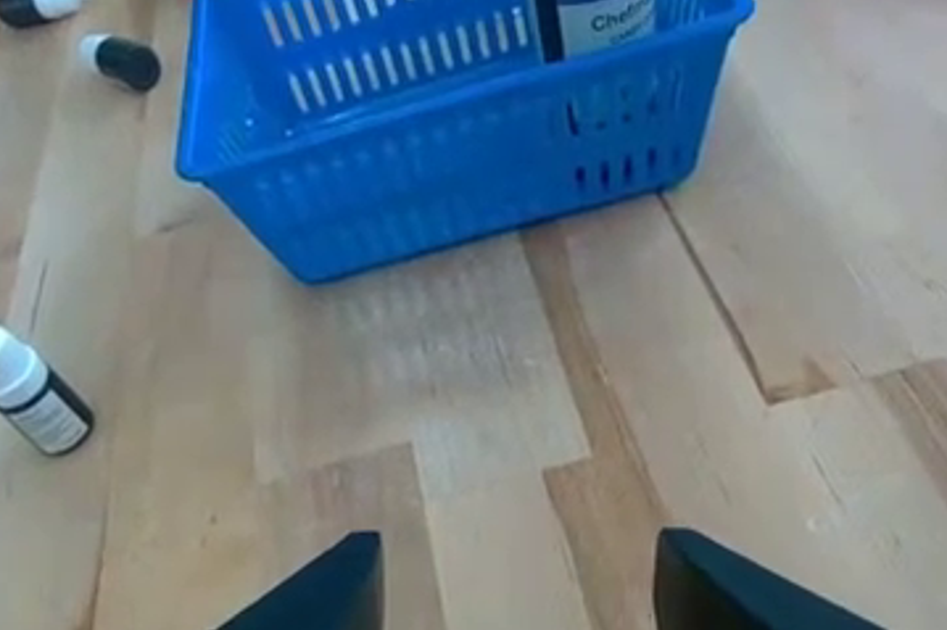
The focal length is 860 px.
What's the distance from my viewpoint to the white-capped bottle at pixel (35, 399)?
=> 23.6 centimetres
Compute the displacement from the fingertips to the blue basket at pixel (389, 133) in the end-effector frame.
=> 2.8 centimetres left; 5.1 centimetres up; 13.7 centimetres forward
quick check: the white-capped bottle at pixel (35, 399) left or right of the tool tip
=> left
